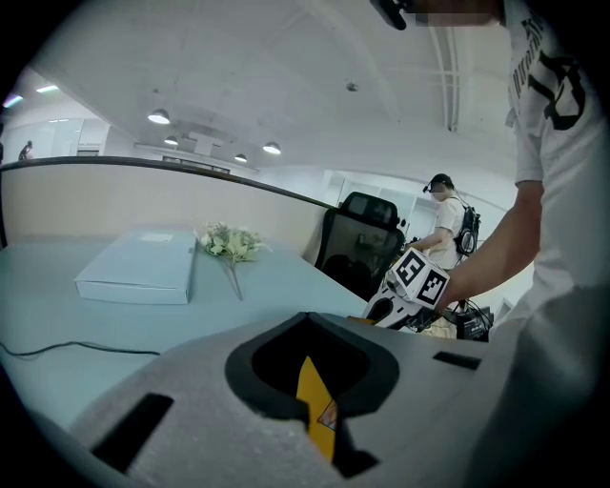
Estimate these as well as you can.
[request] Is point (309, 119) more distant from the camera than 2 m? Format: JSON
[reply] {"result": true}
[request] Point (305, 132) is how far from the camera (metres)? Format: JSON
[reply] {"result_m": 3.84}
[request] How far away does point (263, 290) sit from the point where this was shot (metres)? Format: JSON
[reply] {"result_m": 0.34}
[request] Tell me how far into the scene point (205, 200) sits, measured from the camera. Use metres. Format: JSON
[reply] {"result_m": 0.46}
